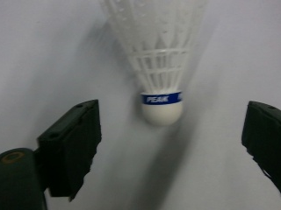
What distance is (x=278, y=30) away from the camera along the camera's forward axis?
14.6cm

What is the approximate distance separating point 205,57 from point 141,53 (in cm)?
6.2

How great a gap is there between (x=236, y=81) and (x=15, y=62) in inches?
6.33

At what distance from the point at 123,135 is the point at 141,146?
15 millimetres

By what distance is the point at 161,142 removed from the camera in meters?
0.136

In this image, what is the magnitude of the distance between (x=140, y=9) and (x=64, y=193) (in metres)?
0.087

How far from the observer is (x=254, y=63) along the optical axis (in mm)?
143

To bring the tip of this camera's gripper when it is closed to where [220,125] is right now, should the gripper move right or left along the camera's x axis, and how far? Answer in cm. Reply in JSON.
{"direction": "right", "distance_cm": 4.1}

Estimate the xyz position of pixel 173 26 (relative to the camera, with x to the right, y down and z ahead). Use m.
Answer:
(0.017, -0.041, 0.098)

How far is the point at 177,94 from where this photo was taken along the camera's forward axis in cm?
11.5

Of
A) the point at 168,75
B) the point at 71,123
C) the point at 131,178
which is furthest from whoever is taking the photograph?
the point at 131,178

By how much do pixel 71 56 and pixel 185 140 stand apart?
102 mm

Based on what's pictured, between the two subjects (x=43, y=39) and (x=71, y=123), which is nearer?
(x=71, y=123)

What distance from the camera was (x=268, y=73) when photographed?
14.3cm

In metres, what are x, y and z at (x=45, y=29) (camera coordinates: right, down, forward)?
(-0.067, -0.054, 0.140)

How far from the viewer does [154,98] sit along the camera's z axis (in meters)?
0.114

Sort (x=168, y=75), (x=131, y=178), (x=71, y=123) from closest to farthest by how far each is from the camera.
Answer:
1. (x=71, y=123)
2. (x=168, y=75)
3. (x=131, y=178)

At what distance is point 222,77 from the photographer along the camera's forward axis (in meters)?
0.141

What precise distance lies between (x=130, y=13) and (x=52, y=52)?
72 millimetres

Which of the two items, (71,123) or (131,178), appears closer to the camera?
(71,123)

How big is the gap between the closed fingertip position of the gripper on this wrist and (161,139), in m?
0.030

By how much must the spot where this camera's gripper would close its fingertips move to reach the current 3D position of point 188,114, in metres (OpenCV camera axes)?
(0.017, 0.000, 0.026)

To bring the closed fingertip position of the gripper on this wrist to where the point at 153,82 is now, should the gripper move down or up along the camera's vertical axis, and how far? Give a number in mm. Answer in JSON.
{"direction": "up", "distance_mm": 21}

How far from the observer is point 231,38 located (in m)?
0.144

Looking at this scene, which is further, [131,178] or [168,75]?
[131,178]

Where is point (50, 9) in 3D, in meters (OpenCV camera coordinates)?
(-0.064, -0.069, 0.142)

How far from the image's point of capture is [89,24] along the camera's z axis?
0.465 ft
